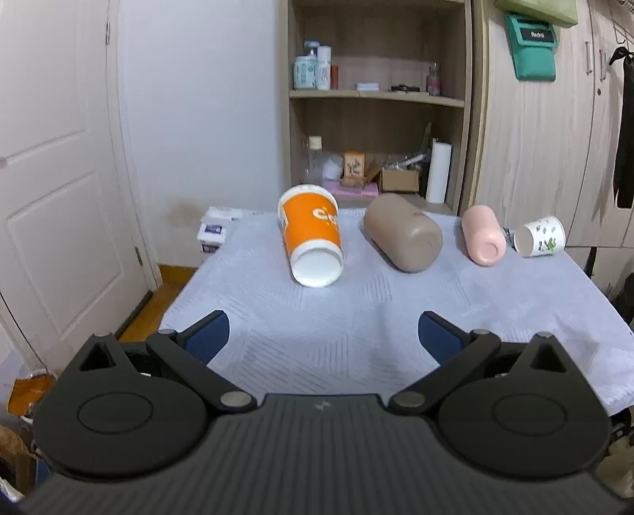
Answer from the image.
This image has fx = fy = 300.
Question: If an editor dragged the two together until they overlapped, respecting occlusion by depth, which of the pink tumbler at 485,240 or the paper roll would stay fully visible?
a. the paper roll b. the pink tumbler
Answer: b.

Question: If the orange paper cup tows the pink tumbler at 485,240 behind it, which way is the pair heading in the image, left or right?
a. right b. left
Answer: b.

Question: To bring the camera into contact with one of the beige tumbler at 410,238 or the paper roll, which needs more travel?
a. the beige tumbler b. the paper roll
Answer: b.

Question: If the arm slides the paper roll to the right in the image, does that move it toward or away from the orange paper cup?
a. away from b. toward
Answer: a.

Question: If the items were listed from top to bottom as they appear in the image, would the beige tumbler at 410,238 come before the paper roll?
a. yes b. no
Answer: b.

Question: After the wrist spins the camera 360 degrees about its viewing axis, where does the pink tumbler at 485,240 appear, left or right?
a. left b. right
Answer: b.

